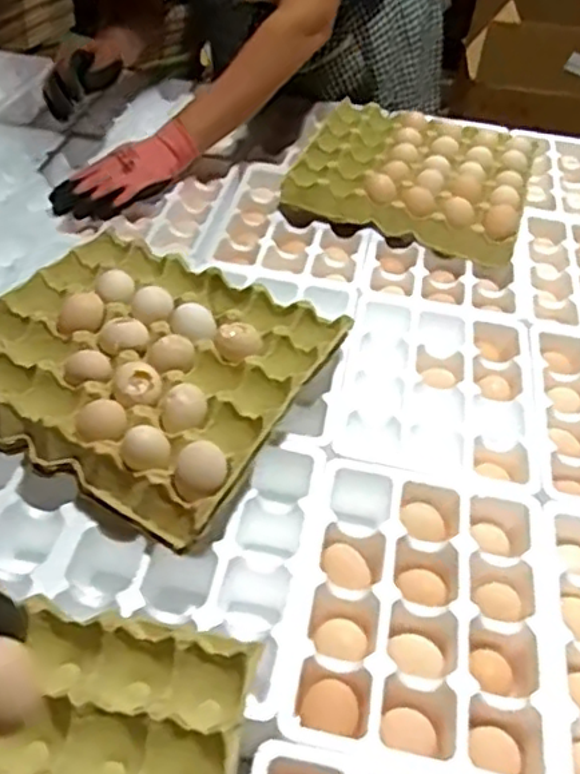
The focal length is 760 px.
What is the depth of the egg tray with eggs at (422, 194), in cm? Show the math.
Endpoints: (296, 158), (524, 208)
Physical span ≈ 31.3 cm
Apparent span = √((524 - 296)² + (208 - 158)²) = 233 px
Distance = focal length · physical span / apparent span = 760 · 31.3 / 233 = 102.1 cm
